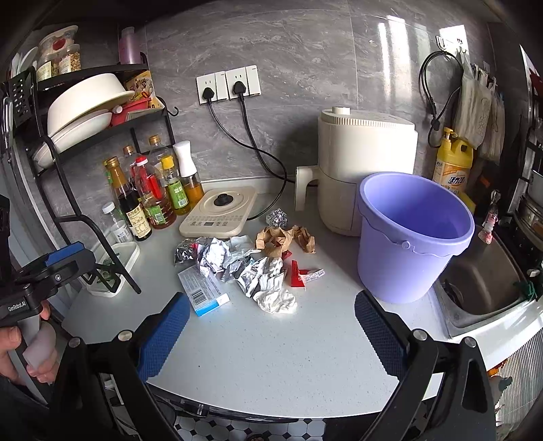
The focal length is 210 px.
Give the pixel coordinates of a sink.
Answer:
[482, 282]

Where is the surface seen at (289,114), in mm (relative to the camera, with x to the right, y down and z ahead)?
(49, -318, 495)

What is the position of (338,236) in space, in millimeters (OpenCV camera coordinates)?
(149, 8, 449)

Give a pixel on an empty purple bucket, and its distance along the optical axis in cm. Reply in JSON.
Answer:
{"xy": [412, 234], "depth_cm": 19.3}

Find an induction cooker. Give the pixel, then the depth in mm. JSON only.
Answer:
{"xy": [219, 212], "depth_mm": 531}

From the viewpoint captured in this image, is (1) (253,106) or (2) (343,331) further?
(1) (253,106)

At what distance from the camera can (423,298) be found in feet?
0.952

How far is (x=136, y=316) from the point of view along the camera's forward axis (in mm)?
323

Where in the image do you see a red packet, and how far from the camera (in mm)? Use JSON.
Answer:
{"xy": [298, 273], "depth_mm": 344}

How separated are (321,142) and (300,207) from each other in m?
0.166

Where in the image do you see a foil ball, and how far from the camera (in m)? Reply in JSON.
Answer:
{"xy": [276, 217], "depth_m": 0.468}

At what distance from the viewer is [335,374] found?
0.750ft

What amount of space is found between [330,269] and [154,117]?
574 mm

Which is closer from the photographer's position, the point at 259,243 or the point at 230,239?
the point at 259,243

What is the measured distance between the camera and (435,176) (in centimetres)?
48.0

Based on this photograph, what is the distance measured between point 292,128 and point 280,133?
3.5 cm

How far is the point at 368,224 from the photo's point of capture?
0.260 metres

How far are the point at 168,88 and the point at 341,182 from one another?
55.9 centimetres

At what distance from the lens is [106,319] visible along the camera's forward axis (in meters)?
0.311

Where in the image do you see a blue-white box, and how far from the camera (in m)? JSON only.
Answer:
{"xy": [202, 287], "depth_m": 0.348}

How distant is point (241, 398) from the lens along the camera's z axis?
8.41 inches

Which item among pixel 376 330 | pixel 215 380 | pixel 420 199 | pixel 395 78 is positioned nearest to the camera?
pixel 376 330

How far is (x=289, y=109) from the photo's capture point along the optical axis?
486mm
